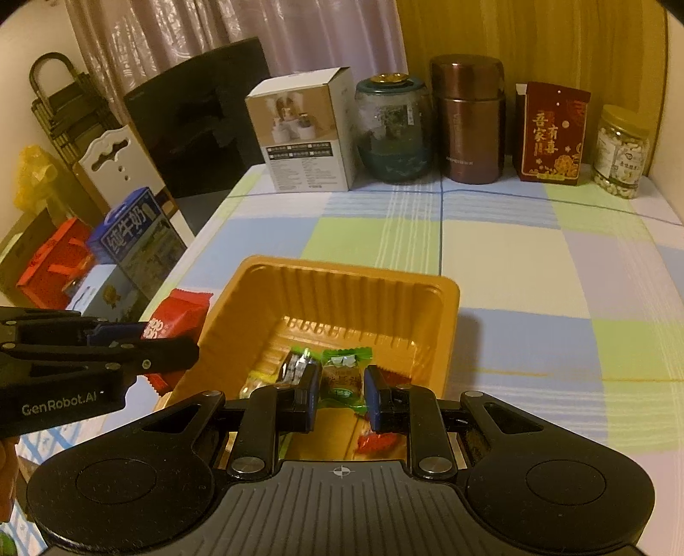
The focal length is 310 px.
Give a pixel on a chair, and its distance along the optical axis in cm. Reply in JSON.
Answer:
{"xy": [115, 162], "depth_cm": 99.0}

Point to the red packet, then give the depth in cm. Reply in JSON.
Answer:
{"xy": [178, 316], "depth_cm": 16.9}

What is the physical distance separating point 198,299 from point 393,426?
138mm

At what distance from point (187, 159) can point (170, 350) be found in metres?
0.77

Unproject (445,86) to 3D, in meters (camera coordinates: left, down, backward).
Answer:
(-0.147, -0.292, -0.358)

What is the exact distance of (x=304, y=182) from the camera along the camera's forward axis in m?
0.49

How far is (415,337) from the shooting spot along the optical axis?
0.29 meters

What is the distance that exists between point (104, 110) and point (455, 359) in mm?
2335

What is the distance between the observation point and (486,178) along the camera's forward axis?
0.43 m

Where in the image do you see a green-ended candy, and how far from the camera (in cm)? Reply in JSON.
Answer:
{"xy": [344, 376], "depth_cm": 14.0}

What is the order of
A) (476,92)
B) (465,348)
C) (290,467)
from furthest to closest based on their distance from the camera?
(476,92), (465,348), (290,467)

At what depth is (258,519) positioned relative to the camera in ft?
0.14

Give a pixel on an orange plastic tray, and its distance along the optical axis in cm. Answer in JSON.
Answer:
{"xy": [325, 277], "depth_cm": 29.2}

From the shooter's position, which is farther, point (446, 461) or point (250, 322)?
point (250, 322)

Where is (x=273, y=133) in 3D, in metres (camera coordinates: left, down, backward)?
(0.100, -0.245, -0.431)

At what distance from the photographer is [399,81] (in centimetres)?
37.6

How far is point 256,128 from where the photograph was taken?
1.416 ft

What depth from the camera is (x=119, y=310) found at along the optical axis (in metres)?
0.67

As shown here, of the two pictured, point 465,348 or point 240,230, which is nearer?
point 465,348

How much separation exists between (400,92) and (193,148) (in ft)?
1.87

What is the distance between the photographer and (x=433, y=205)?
1.402 ft
